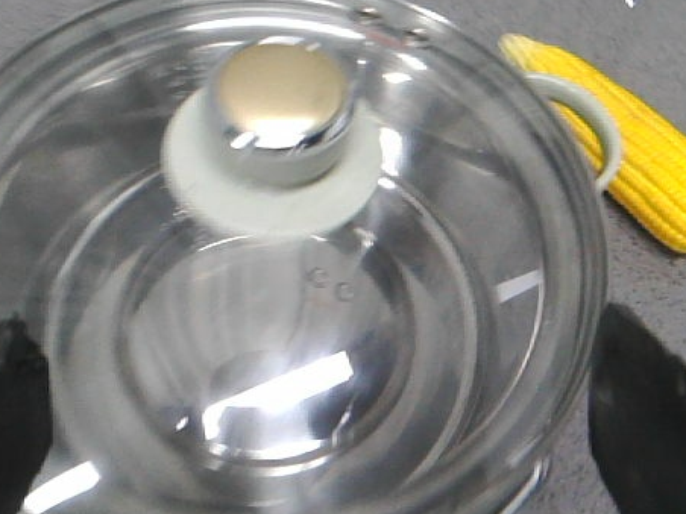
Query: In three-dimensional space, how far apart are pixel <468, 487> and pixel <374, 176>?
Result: 9.7 cm.
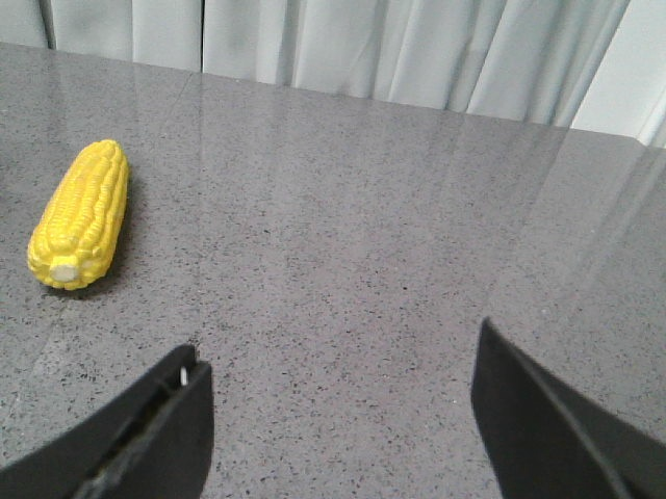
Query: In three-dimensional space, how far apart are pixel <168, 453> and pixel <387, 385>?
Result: 24.9 cm.
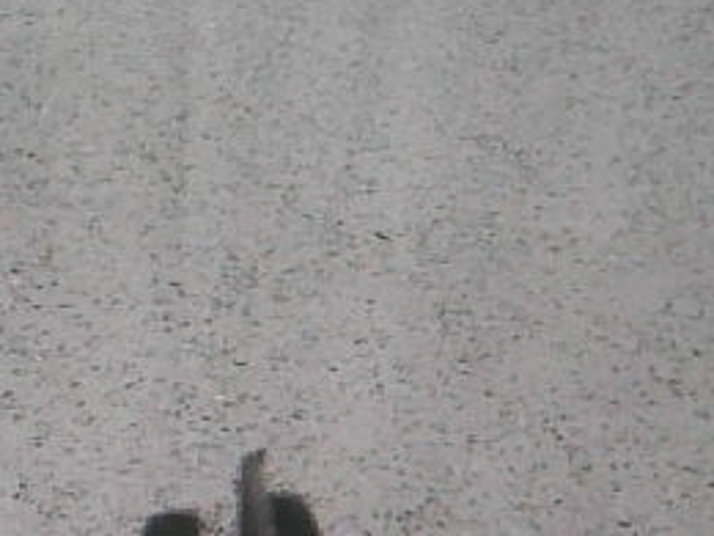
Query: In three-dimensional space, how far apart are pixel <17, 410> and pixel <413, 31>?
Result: 25.9 cm.
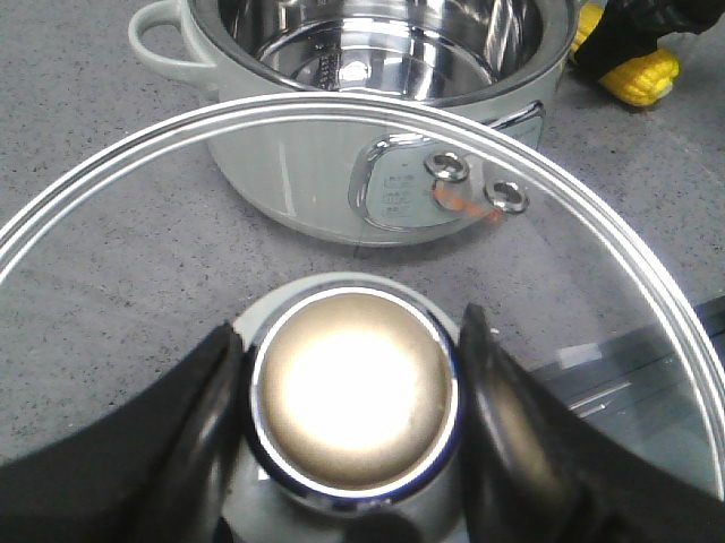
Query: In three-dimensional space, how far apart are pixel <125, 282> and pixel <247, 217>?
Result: 9.1 cm.
